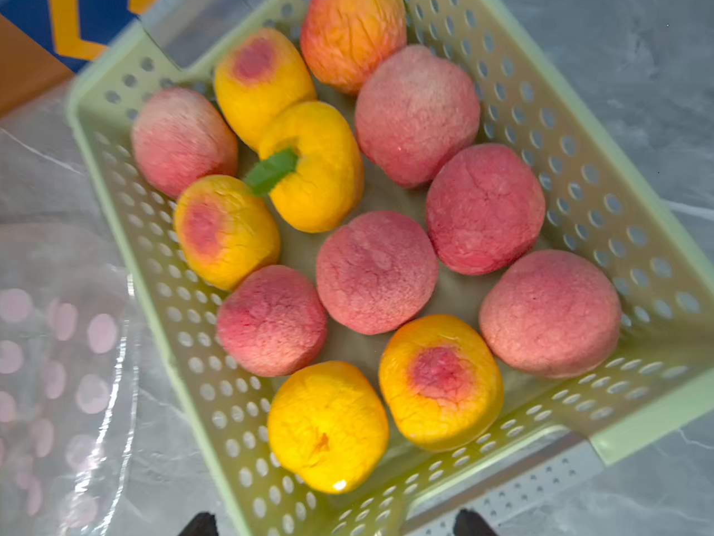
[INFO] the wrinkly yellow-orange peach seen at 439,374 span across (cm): 6
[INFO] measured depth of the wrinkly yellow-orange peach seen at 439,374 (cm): 18
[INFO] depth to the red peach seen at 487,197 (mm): 179
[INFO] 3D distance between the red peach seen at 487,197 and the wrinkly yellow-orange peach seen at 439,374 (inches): 3
